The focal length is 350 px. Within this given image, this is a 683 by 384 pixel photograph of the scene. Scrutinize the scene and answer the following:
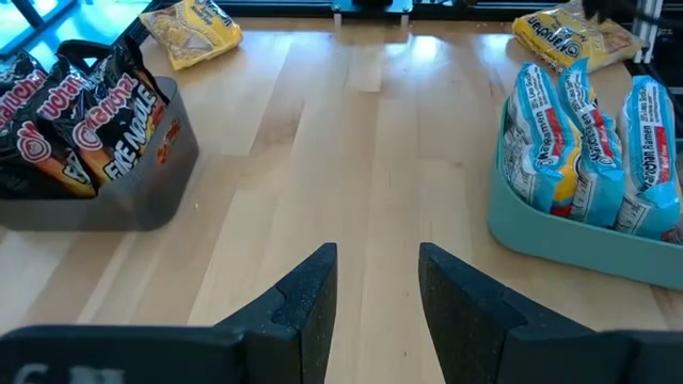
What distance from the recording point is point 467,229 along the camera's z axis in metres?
0.325

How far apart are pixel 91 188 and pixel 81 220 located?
38 millimetres

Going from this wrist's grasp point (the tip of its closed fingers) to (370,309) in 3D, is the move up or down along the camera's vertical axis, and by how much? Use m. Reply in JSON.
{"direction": "down", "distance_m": 0.075}

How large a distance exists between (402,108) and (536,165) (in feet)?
0.733

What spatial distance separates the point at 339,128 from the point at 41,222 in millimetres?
314

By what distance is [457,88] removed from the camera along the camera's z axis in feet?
1.479

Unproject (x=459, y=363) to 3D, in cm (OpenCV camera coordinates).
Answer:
(2.5, 3.7, 7.6)

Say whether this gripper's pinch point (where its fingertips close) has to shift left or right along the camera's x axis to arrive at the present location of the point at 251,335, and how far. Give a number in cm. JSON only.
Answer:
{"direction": "left", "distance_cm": 2.0}

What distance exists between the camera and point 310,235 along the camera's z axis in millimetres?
328

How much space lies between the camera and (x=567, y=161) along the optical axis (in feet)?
0.748

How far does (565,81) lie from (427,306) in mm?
269

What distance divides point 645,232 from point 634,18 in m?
0.415

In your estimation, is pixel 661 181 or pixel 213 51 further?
pixel 213 51

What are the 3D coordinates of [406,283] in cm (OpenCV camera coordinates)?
(5.2, 7.5, 29.6)

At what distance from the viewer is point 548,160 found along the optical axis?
0.231 m

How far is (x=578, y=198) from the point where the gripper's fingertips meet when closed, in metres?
0.195

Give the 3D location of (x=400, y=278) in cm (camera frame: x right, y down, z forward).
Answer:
(4.8, 7.2, 29.8)

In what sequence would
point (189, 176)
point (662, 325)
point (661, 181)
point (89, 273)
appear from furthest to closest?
point (189, 176) → point (89, 273) → point (662, 325) → point (661, 181)

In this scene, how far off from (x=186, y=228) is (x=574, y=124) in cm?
34.8

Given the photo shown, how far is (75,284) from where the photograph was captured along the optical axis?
0.305 meters

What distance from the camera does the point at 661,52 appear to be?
1.772 ft

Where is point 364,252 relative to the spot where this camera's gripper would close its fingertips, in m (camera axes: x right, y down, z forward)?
(0.008, 0.033, 0.205)

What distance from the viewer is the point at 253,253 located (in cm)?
31.8

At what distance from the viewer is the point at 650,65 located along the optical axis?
458mm

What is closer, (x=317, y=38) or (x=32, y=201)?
(x=32, y=201)

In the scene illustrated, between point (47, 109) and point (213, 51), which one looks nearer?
point (47, 109)

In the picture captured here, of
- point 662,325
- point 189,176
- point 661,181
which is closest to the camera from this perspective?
point 661,181
